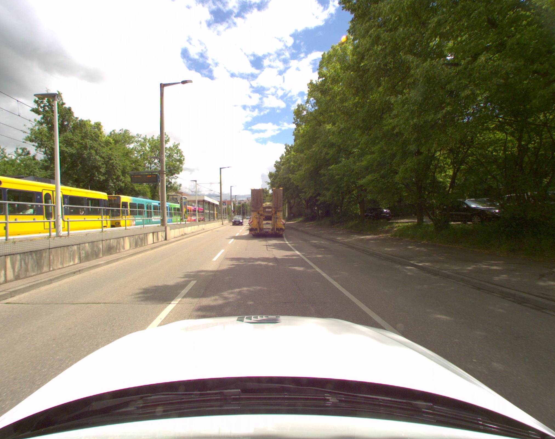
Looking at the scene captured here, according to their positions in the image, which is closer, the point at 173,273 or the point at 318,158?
the point at 173,273

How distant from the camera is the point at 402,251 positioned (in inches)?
408

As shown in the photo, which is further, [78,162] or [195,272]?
[78,162]

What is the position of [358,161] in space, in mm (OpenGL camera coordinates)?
(4343, 3123, -14936)

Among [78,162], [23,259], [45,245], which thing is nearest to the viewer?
[23,259]

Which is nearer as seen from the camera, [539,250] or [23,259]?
[23,259]

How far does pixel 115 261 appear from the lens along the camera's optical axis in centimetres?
852

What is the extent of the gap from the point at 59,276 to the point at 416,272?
8.99 m

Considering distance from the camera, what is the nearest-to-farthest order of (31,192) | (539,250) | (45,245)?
(45,245) < (539,250) < (31,192)

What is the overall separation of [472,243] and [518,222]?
149 centimetres

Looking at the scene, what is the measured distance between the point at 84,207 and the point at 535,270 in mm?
12344

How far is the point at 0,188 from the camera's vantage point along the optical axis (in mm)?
10381

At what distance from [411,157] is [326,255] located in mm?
4467

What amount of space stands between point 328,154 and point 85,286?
55.0 feet

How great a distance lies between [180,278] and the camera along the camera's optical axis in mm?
6399

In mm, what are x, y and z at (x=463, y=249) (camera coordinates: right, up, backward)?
(6607, -1061, -10181)

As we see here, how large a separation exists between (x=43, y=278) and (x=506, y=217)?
13.9 meters

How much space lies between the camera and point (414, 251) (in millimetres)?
10180

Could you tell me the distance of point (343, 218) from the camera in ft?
93.5

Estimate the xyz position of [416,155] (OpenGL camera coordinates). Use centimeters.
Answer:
(464, 213, -939)

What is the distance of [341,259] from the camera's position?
9337 mm

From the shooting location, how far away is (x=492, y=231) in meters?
10.6

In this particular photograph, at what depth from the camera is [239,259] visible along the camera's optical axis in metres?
9.41
